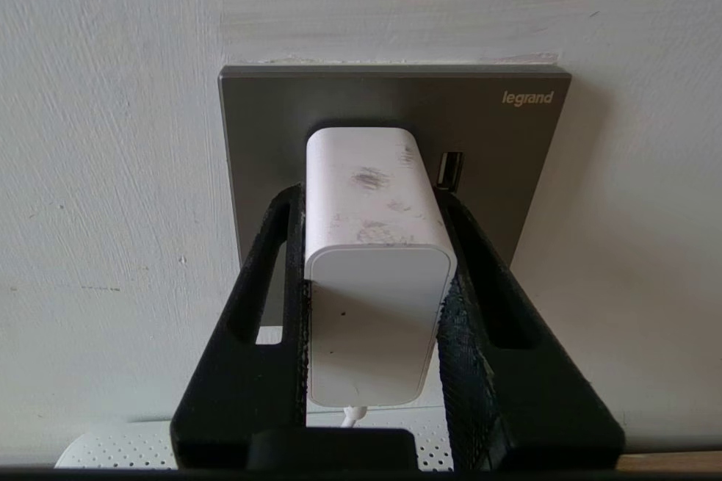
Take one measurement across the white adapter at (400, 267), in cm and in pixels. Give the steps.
True size ≈ 3.0 cm
Edges: (305, 267), (455, 267)
Size in the image = 455 - 305 = 150 px
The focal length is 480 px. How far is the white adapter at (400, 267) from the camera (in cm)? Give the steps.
Depth = focal length * true size / size in the image = 480 * 3.0 / 150 = 9.6 cm
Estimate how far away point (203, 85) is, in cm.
12.3
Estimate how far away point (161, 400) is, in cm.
20.3
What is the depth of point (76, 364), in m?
0.187
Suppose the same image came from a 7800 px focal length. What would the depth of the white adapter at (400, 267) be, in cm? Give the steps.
Depth = focal length * true size / size in the image = 7800 * 3.0 / 150 = 156.0 cm
